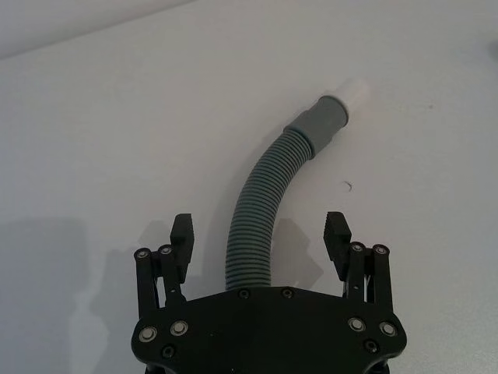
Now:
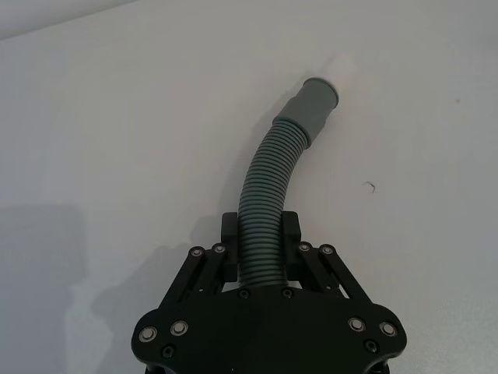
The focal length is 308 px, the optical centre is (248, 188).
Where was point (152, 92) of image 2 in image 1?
[149, 100]
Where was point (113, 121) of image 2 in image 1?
[112, 127]
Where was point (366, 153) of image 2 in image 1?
[346, 156]
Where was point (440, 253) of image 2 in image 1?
[410, 247]
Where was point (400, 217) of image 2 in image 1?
[374, 214]
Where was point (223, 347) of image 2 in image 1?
on the gripper
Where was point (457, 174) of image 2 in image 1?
[428, 174]
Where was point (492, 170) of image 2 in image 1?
[460, 170]
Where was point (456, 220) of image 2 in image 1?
[426, 217]
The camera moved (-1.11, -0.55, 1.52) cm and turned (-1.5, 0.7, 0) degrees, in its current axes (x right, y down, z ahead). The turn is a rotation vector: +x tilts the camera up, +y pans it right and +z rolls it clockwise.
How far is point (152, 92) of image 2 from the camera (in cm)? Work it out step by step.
Match in image 1: (149, 100)
Lens distortion: small
Corrected for the turn = (149, 100) rotated by (1.5, -0.7, 0) degrees = (144, 91)
Shift in x = 144 - 152 = -8 px, too small to triangulate
Depth by eye ~ 23.3 cm
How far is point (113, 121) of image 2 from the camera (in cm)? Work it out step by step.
Match in image 1: (112, 127)
Lens distortion: small
Corrected for the turn = (112, 127) rotated by (1.5, -0.7, 0) degrees = (107, 118)
Shift in x = 107 - 113 = -6 px, too small to triangulate
Depth by eye ~ 22.1 cm
